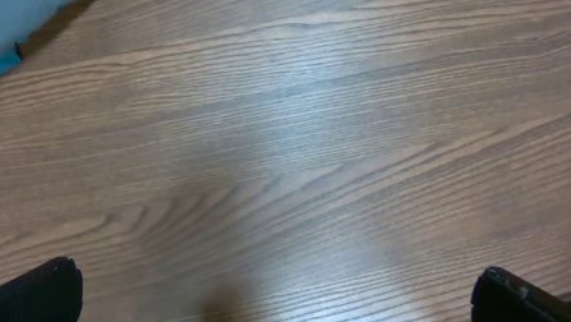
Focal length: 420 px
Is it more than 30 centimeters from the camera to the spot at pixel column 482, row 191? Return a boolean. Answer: True
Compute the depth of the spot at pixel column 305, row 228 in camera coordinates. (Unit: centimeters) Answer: I'd say 44.9 centimeters.
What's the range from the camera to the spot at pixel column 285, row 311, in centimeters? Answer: Its depth is about 45.1 centimeters.
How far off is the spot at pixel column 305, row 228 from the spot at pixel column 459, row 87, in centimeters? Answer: Estimated: 22.8 centimeters.
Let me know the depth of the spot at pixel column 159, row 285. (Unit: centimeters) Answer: Maybe 43.9 centimeters.
